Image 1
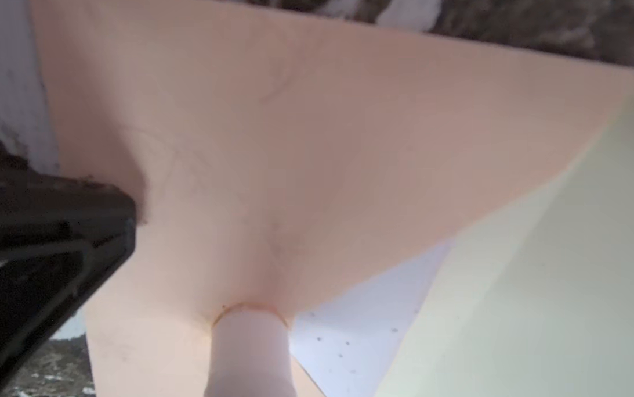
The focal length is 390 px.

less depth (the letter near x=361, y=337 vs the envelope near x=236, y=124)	the envelope
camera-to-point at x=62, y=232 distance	6.6 centimeters
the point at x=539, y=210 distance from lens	9.9 centimeters
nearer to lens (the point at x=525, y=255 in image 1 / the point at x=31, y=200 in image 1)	the point at x=31, y=200 in image 1
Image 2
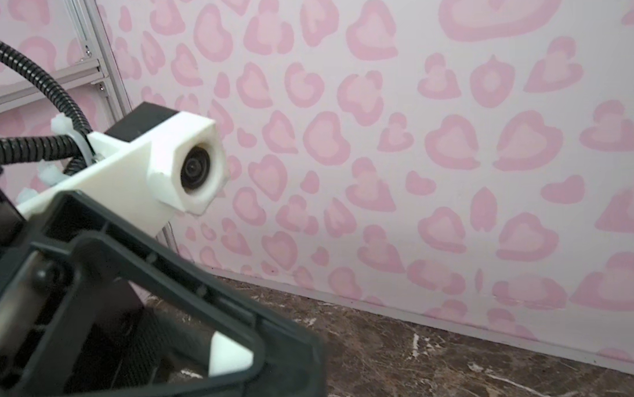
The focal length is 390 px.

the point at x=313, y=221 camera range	63.3 centimeters
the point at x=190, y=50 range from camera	59.6 centimeters
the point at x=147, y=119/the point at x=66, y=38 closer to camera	the point at x=147, y=119
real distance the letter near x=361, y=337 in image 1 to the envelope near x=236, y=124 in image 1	7.1 centimeters
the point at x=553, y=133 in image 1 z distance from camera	9.1 centimeters
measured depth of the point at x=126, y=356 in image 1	11.4 centimeters
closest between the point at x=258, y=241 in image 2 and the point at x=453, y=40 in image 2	the point at x=453, y=40 in image 2
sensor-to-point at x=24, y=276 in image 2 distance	8.2 centimeters
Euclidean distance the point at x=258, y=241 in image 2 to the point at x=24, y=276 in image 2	62.6 centimeters
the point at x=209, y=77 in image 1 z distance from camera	7.4 centimeters
